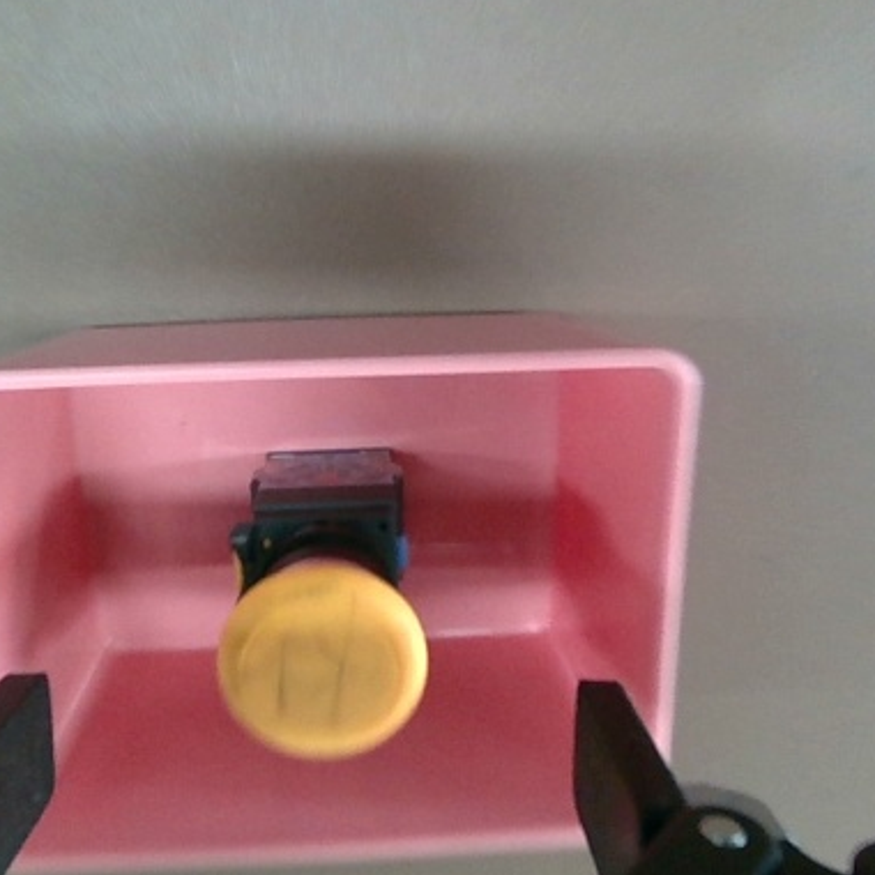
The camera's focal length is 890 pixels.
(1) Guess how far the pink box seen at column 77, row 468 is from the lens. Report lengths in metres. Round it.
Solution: Its depth is about 0.23 metres.
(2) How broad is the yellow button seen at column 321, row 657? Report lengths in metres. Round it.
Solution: About 0.04 metres across.
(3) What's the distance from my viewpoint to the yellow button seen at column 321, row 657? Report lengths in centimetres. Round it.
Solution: Roughly 16 centimetres from the viewpoint.
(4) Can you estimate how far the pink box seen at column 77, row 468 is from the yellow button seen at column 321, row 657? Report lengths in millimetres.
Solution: My estimate is 104 millimetres.
